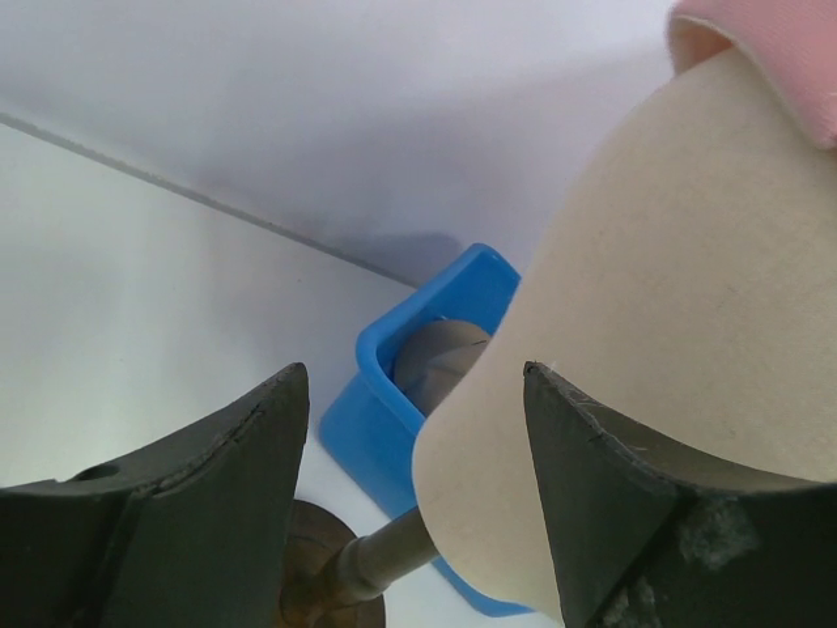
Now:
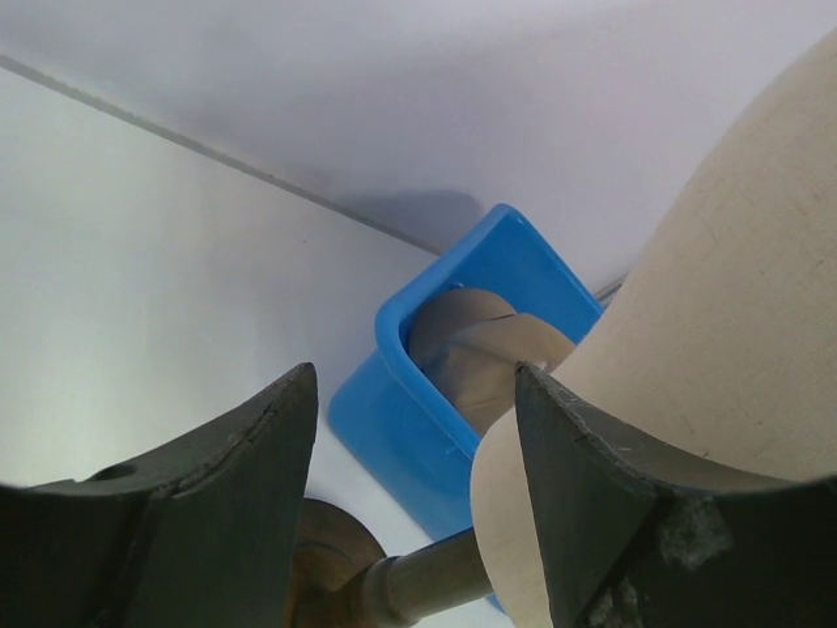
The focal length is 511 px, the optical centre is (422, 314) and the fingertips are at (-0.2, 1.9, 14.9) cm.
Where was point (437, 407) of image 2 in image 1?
[413, 420]
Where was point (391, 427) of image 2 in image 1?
[372, 437]
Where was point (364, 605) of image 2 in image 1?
[340, 577]
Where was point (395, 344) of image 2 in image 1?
[373, 364]
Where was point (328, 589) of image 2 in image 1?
[310, 574]
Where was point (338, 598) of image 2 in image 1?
[318, 579]
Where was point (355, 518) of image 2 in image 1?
[335, 517]
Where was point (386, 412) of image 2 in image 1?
[367, 425]
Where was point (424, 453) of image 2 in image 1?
[401, 460]
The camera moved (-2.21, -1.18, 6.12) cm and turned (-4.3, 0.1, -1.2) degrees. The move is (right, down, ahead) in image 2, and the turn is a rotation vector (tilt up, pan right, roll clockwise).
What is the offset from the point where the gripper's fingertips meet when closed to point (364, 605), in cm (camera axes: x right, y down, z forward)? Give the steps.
Same point in image 1: (340, 577)
Lens distortion: small
With the camera's turn undone = (340, 577) rotated by (4.3, -0.1, 1.2) degrees = (337, 529)
Parallax in y = 529 - 605 = -76 px
Pixels from centre = 529 - 314 = 215 px
Depth = (focal length * move down - pixels from centre * move ahead) / parallax = (511 * (-1.18) - 215 * 6.12) / (-76) = (-602.98 - 1315.8) / (-76) = -1918.78 / (-76) = 25.2 cm
Right of the camera = (x - centre x) * depth / focal length = (364 - 422) * 25.2 / 511 = -2.9 cm
Down from the camera = (y - centre y) * depth / focal length = (605 - 314) * 25.2 / 511 = 14.4 cm
From the fingertips = (right, down, depth) - fingertips = (-2.9, 14.4, 25.2) - (-0.2, 1.9, 14.9) = (-2.7, 12.5, 10.3) cm
Between the fingers? no
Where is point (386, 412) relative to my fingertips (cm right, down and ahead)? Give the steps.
Same point in image 1: (367, 425)
Lens distortion: small
With the camera's turn undone = (367, 425) rotated by (4.3, -0.1, 1.2) degrees = (365, 384)
Parallax in y = 384 - 412 = -28 px
Pixels from centre = 384 - 314 = 70 px
Depth = (focal length * move down - pixels from centre * move ahead) / parallax = (511 * (-1.18) - 70 * 6.12) / (-28) = (-602.98 - 428.4) / (-28) = -1031.38 / (-28) = 36.8 cm
Right of the camera = (x - centre x) * depth / focal length = (386 - 422) * 36.8 / 511 = -2.6 cm
Down from the camera = (y - centre y) * depth / focal length = (412 - 314) * 36.8 / 511 = 7.1 cm
From the fingertips = (right, down, depth) - fingertips = (-2.6, 7.1, 36.8) - (-0.2, 1.9, 14.9) = (-2.4, 5.2, 21.9) cm
Between the fingers? no
